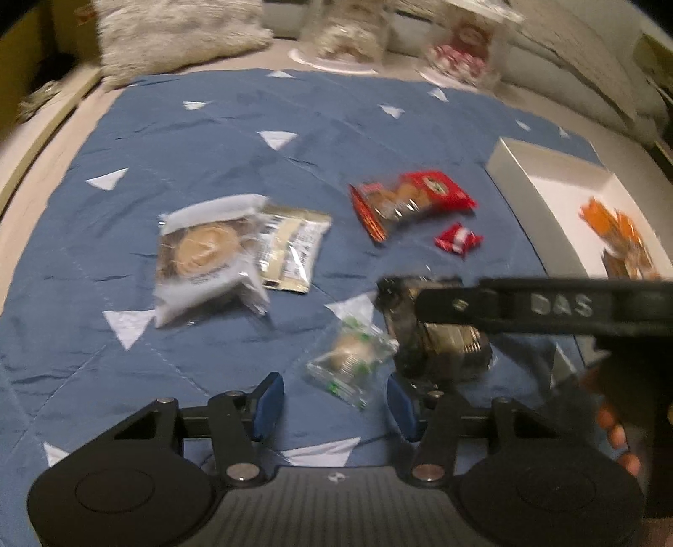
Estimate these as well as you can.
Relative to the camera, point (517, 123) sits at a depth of 432 mm.
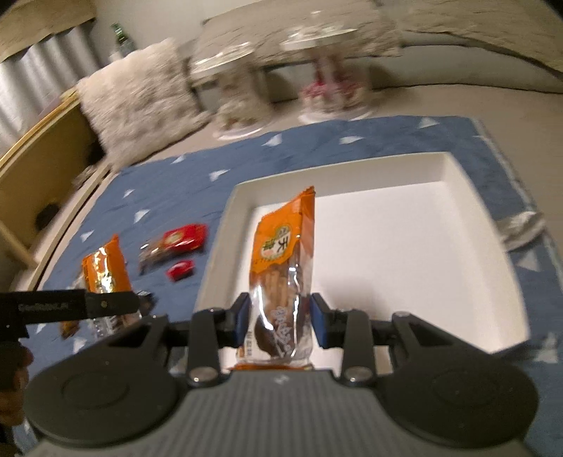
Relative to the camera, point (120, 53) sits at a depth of 758 mm.
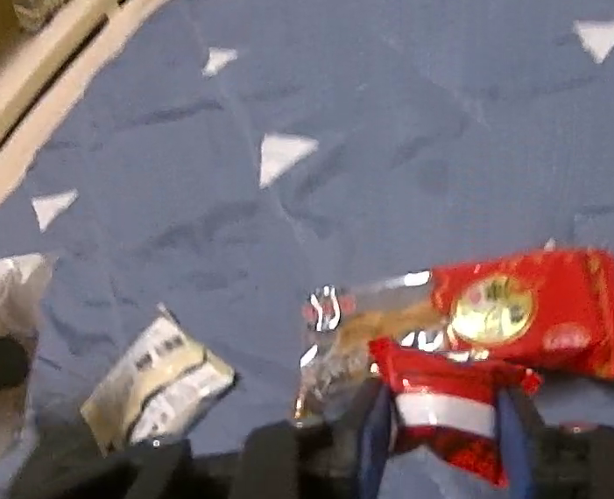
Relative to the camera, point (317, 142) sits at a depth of 356 mm.
